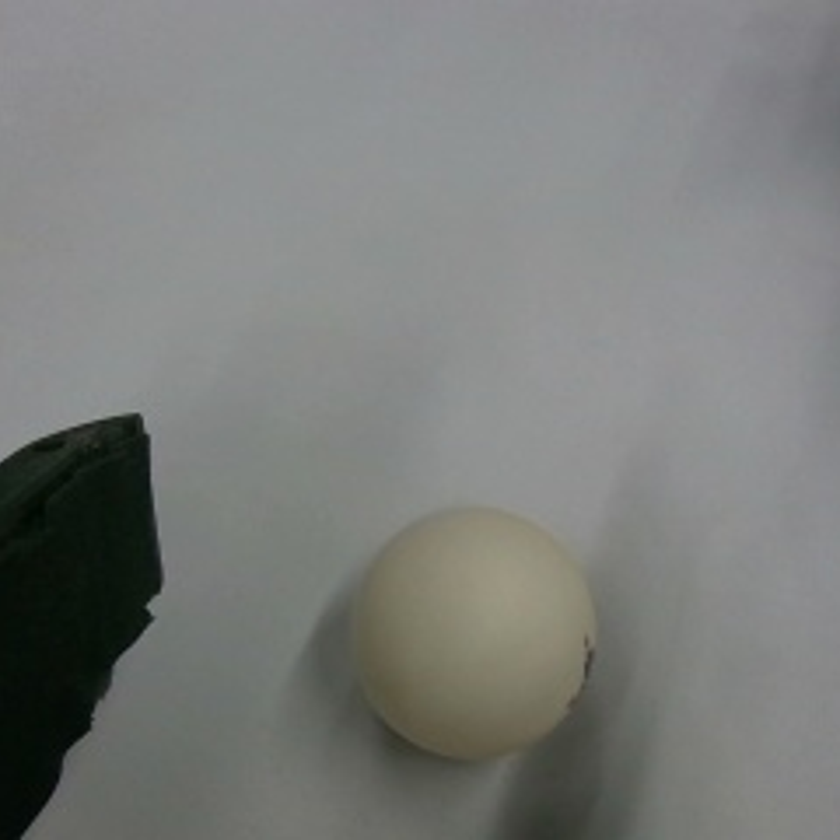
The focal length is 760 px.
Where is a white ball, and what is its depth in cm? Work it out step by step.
Location: (474, 621)
Endpoints: (417, 745), (528, 522)
Apparent span = √((528 - 417)² + (745 - 522)²) = 249 px
Actual span ≈ 3.8 cm
Distance from the camera = focal length × actual span / apparent span = 760 × 3.8 / 249 = 11.6 cm
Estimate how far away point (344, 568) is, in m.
0.150
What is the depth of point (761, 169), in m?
0.220
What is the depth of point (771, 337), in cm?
18.7
